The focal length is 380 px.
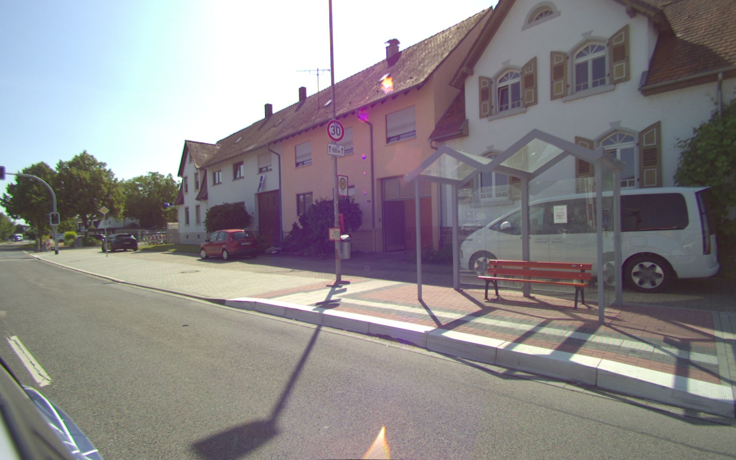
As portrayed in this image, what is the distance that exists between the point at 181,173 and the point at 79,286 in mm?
29203

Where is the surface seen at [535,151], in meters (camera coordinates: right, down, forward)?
(5.53, -2.38, 12.20)

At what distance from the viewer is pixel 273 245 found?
23264 mm

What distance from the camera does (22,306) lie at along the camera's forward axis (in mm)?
8397

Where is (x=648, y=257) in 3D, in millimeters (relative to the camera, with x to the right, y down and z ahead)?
(5431, 526, 7253)

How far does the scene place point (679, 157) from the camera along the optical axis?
9.52m

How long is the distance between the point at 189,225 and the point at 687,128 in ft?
124

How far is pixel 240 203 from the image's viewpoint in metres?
28.8

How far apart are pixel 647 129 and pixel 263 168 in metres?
21.6

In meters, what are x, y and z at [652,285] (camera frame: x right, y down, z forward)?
(5.50, 1.04, 7.25)

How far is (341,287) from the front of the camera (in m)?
9.30

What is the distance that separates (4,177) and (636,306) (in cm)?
3864

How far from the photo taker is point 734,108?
28.3ft

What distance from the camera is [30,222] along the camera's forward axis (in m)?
63.0

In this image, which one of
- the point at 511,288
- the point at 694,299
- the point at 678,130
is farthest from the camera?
the point at 678,130

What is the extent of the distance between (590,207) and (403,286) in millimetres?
4240

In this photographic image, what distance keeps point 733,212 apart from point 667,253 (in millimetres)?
2962

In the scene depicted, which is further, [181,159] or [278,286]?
[181,159]

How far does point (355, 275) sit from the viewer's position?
469 inches

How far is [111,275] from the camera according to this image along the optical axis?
15.2 metres

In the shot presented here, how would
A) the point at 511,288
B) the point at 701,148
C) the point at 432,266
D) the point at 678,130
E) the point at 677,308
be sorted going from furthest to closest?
the point at 432,266 → the point at 678,130 → the point at 701,148 → the point at 511,288 → the point at 677,308

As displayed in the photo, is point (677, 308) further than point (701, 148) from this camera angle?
No

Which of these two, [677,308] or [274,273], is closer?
[677,308]
